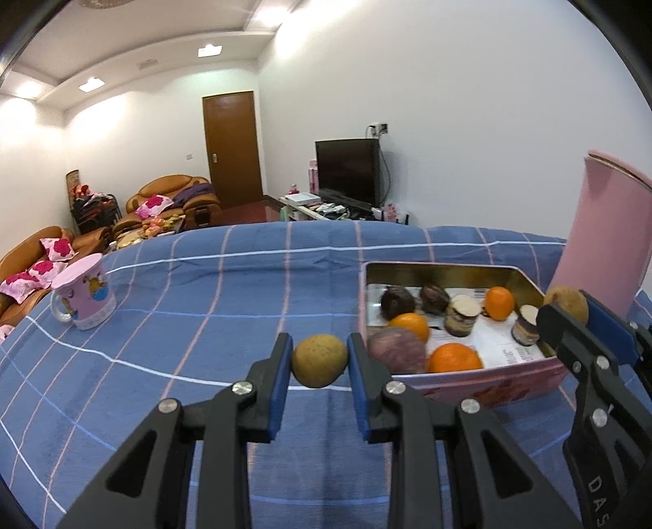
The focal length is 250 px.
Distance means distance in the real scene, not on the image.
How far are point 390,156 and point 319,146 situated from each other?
26.98 inches

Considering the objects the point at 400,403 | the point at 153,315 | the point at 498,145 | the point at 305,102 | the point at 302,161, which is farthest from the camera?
the point at 302,161

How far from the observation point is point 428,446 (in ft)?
0.164

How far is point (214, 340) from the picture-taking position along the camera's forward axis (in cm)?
23.2

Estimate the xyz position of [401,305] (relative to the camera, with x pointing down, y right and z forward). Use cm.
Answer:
(2.5, 7.6, 21.9)

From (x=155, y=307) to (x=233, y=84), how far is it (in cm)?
451.9

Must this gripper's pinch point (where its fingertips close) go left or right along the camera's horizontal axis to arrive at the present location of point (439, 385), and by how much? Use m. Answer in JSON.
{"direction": "right", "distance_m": 0.074}

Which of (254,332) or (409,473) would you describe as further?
(254,332)

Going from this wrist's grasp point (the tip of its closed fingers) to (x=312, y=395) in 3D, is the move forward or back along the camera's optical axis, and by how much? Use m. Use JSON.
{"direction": "forward", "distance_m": 0.044}

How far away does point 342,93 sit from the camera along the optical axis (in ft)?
5.256

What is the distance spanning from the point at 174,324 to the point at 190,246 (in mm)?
124

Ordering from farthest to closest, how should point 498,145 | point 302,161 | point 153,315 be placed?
point 302,161 → point 498,145 → point 153,315

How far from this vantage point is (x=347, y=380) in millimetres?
186

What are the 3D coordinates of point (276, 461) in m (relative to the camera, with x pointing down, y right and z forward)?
(0.117, -0.027, 0.127)

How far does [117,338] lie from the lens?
223 mm

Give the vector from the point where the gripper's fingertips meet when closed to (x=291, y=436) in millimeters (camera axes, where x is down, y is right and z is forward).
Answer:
(72, -18, 14)

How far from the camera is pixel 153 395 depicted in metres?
0.166

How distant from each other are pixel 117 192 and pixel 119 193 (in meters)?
0.044

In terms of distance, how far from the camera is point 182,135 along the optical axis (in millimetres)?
3110

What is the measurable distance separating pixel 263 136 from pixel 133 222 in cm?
249.0

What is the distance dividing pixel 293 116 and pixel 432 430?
3.138m

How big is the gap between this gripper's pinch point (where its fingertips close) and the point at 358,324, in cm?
12.1

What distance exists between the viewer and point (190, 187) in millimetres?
3069

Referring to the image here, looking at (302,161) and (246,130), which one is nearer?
(302,161)

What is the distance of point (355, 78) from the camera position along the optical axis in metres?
1.401

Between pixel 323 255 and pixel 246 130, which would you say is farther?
pixel 246 130

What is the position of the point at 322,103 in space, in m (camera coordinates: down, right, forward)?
(-1.622, 0.031, 1.898)
